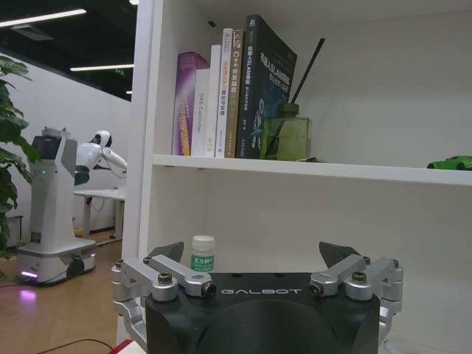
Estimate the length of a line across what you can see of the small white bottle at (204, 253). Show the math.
Actual size ≈ 3.9 cm
Edge pixels: (192, 253), (214, 254)
Size in the image = √((214 - 192)² + (254 - 253)²) = 22 px
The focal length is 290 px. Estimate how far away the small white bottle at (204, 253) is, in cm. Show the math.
Distance from the camera = focal length × actual size / size in the image = 290 × 3.9 / 22 = 51.4 cm
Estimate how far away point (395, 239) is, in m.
0.60
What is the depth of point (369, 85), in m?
0.62
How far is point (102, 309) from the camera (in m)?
2.14
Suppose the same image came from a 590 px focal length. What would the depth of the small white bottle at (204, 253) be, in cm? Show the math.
Distance from the camera = focal length × actual size / size in the image = 590 × 3.9 / 22 = 104.6 cm
